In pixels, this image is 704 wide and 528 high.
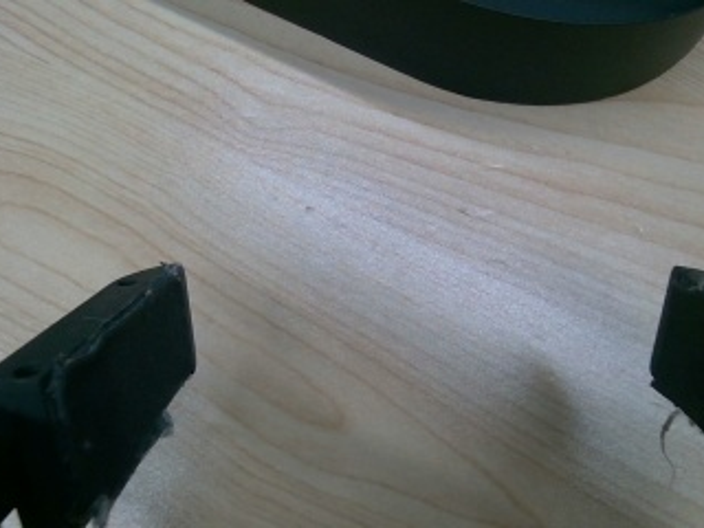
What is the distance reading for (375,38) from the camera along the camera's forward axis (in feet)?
0.445

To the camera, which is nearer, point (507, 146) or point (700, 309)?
point (700, 309)

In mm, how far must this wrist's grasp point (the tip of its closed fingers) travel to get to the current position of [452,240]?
19

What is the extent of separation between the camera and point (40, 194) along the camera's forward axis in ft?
0.414

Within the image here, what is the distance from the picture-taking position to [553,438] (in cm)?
10.5

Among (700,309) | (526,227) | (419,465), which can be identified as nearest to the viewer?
(700,309)

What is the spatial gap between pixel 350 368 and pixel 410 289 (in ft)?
0.079

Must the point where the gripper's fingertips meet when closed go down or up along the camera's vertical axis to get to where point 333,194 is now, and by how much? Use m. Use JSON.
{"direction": "up", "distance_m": 0.025}

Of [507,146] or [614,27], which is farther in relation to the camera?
[507,146]

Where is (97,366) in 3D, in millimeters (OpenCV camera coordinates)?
(-33, 13, 64)

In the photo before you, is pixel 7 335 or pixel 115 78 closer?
pixel 7 335

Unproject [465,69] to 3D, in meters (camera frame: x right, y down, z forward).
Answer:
(0.031, -0.054, 0.130)

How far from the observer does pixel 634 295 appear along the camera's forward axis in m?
0.117

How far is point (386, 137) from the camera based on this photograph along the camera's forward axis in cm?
13.4

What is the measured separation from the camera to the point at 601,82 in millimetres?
131

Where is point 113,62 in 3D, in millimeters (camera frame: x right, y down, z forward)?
(-69, -58, 142)

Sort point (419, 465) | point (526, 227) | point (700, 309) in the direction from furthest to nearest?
point (526, 227)
point (419, 465)
point (700, 309)

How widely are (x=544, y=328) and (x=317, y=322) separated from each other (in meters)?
0.055

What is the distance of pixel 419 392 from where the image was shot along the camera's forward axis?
108mm

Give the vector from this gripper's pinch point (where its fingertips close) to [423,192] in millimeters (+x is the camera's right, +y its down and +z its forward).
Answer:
(4, -26, 16)

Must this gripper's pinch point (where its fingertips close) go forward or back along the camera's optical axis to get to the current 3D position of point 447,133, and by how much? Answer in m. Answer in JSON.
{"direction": "forward", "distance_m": 0.023}

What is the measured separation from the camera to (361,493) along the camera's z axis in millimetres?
101

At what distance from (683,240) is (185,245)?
130 mm

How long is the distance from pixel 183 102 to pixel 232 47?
0.024m

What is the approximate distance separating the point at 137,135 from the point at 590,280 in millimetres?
126

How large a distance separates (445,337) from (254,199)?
60mm

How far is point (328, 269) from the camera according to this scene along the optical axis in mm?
119
